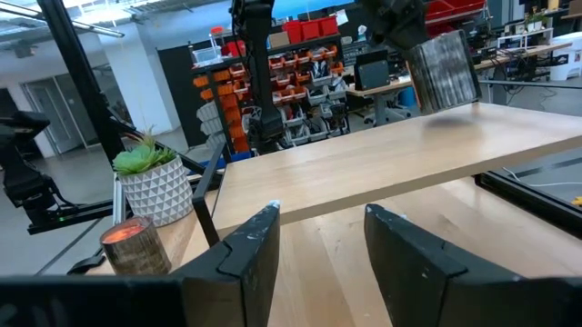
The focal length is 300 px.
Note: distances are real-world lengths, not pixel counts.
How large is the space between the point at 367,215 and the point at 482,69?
2730 millimetres

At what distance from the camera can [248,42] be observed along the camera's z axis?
624 millimetres

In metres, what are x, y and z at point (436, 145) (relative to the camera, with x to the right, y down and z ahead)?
(0.162, -0.021, 0.328)

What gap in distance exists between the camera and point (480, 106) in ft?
1.420

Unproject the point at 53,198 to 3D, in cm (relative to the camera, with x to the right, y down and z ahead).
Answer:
(-61.7, 8.7, 74.7)

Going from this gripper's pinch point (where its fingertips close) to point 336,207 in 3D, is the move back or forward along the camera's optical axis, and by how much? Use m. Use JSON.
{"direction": "forward", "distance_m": 0.154}

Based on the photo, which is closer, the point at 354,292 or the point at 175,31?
the point at 354,292

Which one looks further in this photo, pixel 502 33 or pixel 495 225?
pixel 502 33

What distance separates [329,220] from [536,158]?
0.307 m

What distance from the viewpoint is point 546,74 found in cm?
311.6

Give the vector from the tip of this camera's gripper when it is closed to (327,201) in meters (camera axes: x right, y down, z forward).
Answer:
(0.021, 0.014, 0.154)

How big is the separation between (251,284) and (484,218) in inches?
18.14

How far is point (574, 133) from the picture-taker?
0.278m

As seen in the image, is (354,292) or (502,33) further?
(502,33)

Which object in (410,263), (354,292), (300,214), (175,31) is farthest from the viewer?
(175,31)

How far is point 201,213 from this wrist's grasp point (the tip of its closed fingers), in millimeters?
171

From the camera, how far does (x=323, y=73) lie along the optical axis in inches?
89.41

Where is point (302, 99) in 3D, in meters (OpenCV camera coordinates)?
(0.081, -0.526, 2.356)

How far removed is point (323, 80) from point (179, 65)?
240.0 centimetres

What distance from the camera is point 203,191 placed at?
26.5 centimetres

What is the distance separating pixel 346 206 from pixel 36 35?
5.085 metres

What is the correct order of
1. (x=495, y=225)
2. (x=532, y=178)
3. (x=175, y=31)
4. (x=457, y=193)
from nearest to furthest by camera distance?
(x=495, y=225) → (x=457, y=193) → (x=532, y=178) → (x=175, y=31)

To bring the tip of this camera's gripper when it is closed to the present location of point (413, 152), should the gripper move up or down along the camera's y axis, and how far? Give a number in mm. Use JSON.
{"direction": "up", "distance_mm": 33}

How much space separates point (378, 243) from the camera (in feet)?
0.297

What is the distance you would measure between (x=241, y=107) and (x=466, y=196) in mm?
2327

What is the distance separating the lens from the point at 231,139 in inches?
108.50

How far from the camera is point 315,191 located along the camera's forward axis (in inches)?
11.32
